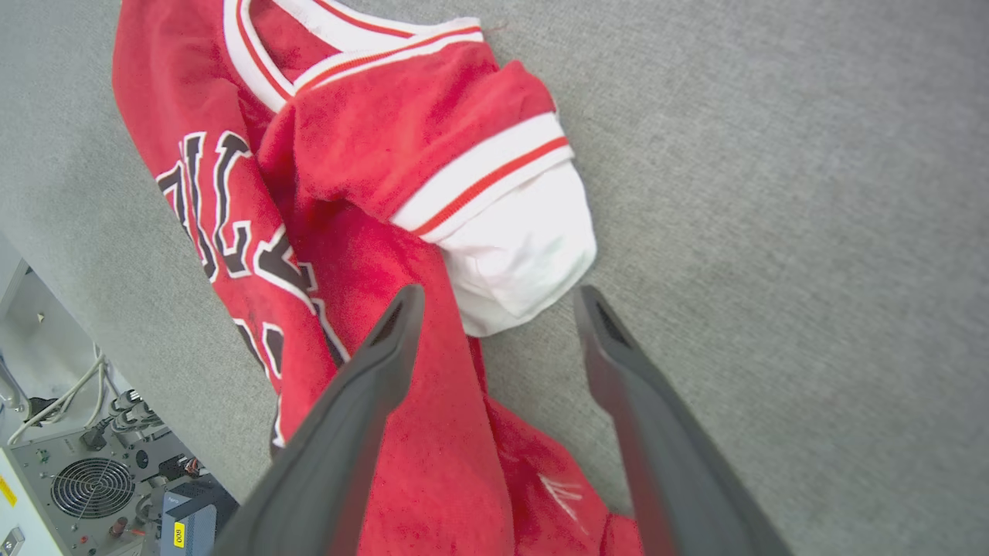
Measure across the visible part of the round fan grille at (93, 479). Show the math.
Actual size ≈ 9.4 cm
Edges: (93, 458), (93, 518)
Size in pixels = 518 - 458 = 60 px
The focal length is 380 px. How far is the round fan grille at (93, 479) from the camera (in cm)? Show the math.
Depth = focal length × actual size / size in pixels = 380 × 9.4 / 60 = 59.5 cm
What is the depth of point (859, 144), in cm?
13.9
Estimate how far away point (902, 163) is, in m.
0.135
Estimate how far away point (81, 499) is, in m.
0.555
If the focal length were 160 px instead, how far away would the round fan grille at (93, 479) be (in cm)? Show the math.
Depth = focal length × actual size / size in pixels = 160 × 9.4 / 60 = 25.1 cm
